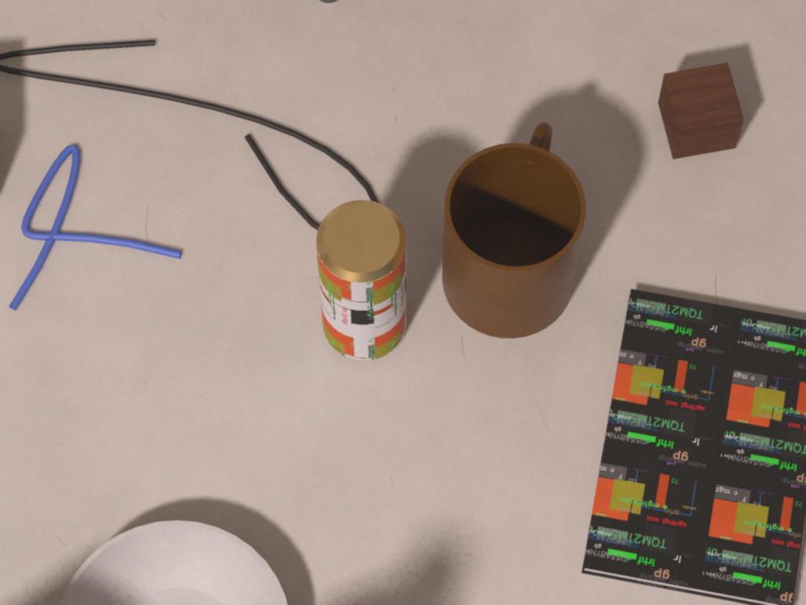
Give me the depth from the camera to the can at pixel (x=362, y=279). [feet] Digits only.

4.6

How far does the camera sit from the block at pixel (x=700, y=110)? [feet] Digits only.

5.1

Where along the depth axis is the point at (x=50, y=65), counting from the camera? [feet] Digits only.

5.3

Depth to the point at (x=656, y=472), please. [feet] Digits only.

4.9

